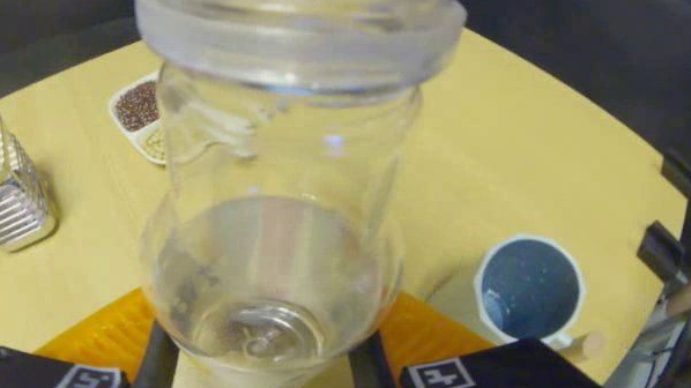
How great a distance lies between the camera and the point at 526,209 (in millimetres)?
329

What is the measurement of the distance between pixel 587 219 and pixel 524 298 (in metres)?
0.163

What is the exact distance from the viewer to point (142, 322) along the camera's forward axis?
10.5cm

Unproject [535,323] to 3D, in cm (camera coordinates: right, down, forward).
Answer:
(12.8, 10.1, 21.3)

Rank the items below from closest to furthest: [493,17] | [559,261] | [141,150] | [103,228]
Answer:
[559,261] < [103,228] < [141,150] < [493,17]

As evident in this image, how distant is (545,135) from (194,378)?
43.3 centimetres

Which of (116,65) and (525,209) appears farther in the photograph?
(116,65)

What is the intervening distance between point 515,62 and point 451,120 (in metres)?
0.216

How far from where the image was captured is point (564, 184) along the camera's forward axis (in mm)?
355

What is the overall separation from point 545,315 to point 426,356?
6.18 inches

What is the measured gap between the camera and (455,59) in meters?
0.478

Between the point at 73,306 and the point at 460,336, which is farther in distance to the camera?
the point at 73,306

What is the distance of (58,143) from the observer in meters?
0.296

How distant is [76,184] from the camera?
0.274 m

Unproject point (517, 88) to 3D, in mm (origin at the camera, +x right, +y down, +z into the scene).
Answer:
(235, -147, 452)

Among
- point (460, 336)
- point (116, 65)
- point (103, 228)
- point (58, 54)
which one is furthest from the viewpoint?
point (58, 54)

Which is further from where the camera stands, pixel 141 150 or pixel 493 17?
pixel 493 17

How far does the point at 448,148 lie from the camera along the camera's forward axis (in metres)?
0.366

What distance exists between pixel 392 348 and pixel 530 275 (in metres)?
0.159

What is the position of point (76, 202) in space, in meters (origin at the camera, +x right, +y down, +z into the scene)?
(-0.224, 0.018, 0.264)

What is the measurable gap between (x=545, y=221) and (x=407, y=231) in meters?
0.142

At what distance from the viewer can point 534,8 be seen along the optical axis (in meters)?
0.760

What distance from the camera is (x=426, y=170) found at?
1.132ft
